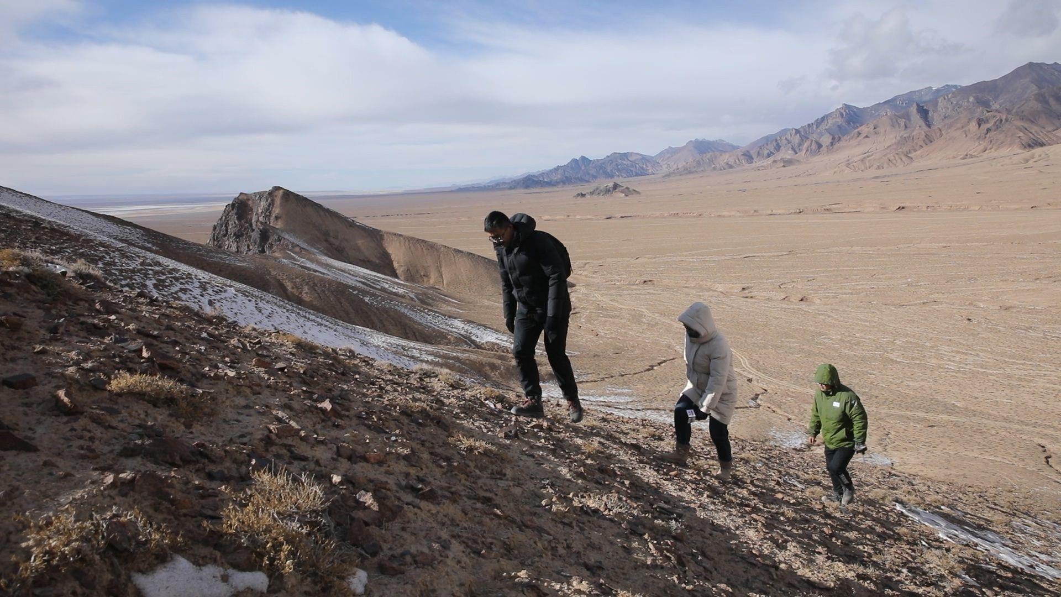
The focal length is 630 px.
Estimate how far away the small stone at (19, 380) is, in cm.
336.9
